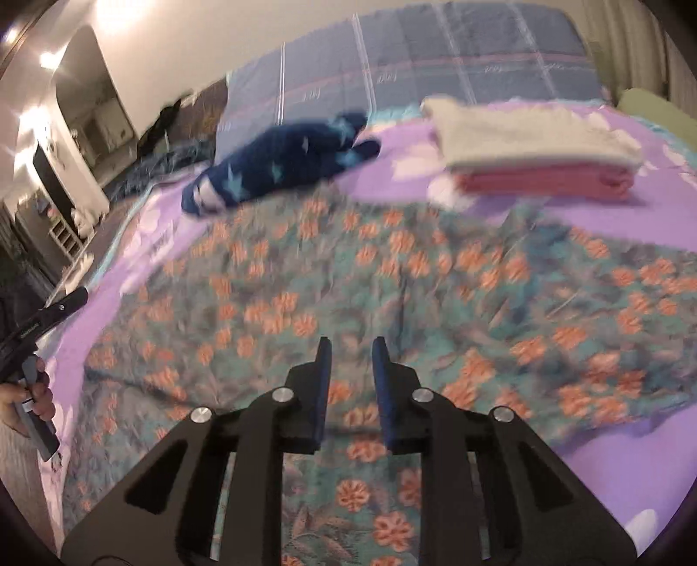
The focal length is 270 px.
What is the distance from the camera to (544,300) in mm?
121

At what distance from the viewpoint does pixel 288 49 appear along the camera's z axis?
750 millimetres

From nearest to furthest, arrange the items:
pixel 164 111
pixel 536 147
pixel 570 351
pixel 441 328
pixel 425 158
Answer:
pixel 570 351, pixel 441 328, pixel 536 147, pixel 425 158, pixel 164 111

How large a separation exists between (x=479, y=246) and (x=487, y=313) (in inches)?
2.21

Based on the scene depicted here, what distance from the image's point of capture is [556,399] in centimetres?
8.2

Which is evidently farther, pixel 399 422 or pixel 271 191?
pixel 271 191

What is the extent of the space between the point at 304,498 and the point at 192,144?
1.262 metres

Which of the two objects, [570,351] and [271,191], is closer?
[570,351]

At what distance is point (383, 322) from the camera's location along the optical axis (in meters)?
0.164

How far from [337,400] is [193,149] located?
1.179 metres

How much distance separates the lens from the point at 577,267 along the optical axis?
0.124 m

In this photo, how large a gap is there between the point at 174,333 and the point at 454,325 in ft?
0.778

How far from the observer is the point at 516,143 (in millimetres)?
180

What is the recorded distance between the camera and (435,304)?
6.13 inches

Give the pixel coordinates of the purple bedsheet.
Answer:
[609, 218]

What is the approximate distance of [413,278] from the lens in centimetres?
17.6

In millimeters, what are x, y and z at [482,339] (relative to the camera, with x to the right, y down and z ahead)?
(69, 33, 124)

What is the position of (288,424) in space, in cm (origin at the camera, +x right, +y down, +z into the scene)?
(-1.7, 4.2, 6.6)
